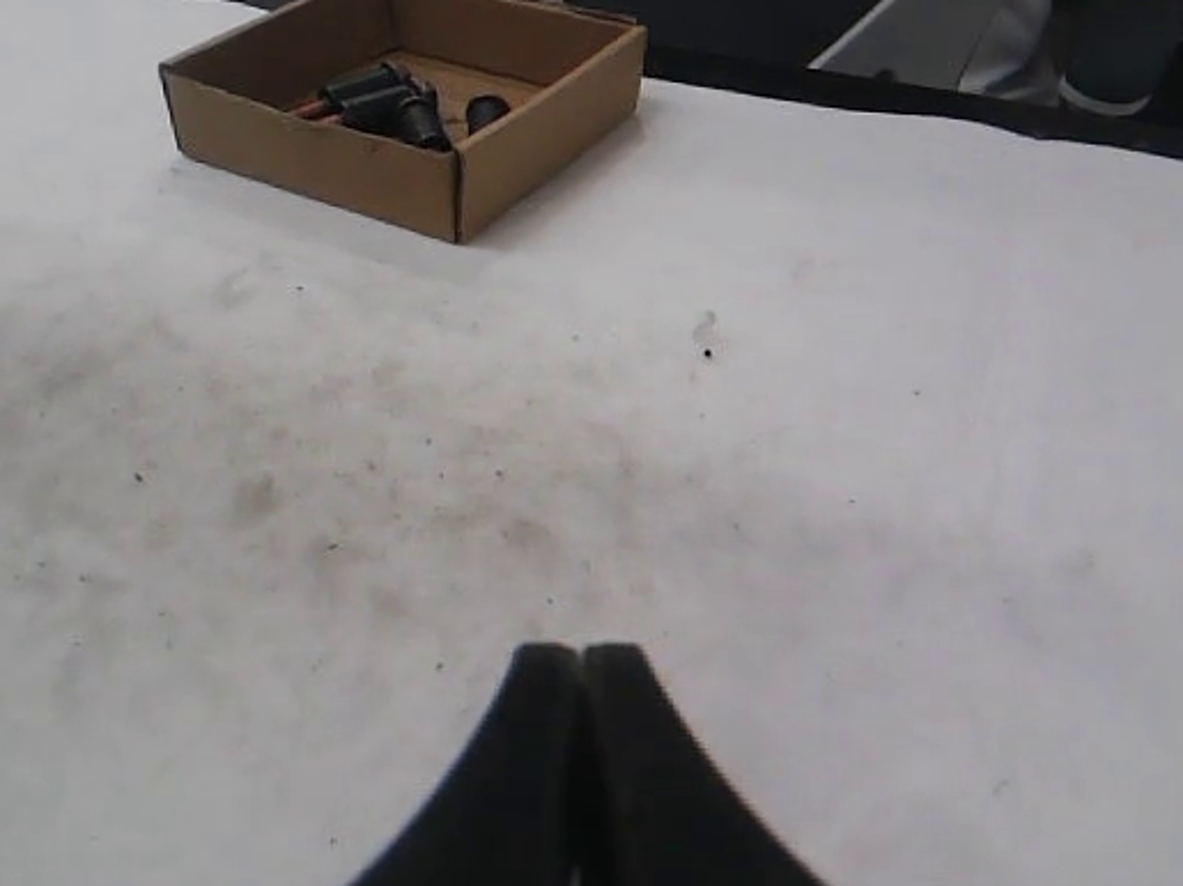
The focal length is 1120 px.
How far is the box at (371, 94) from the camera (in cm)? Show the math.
True size ≈ 18.3 cm
Edge pixels: (181, 53), (599, 143)
Size in the image = sqrt((599 - 181)^2 + (143 - 53)^2) = 428 px
Distance from the camera = focal length * true size / size in the image = 1120 * 18.3 / 428 = 47.9 cm
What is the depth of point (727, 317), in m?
0.41
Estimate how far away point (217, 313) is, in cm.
40.3
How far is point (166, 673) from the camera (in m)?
0.28
